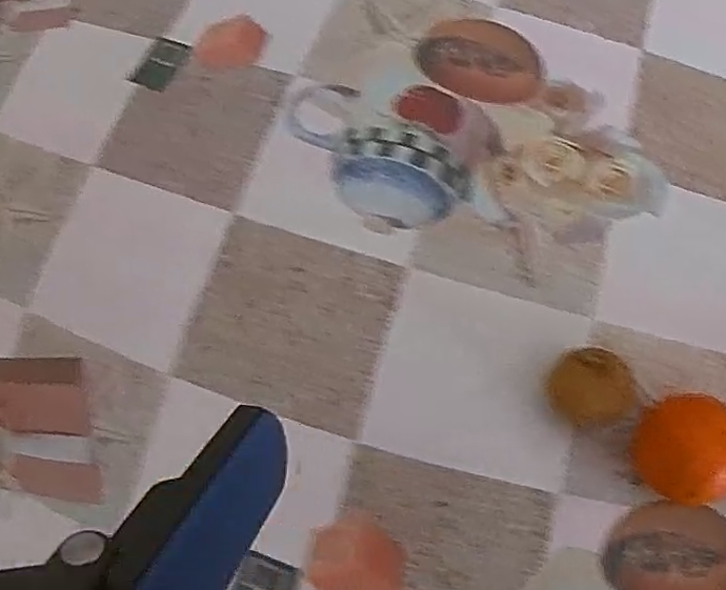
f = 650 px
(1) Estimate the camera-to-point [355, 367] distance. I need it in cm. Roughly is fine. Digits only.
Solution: 21
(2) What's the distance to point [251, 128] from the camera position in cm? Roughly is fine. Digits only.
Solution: 24
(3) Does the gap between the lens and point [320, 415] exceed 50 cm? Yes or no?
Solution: No.
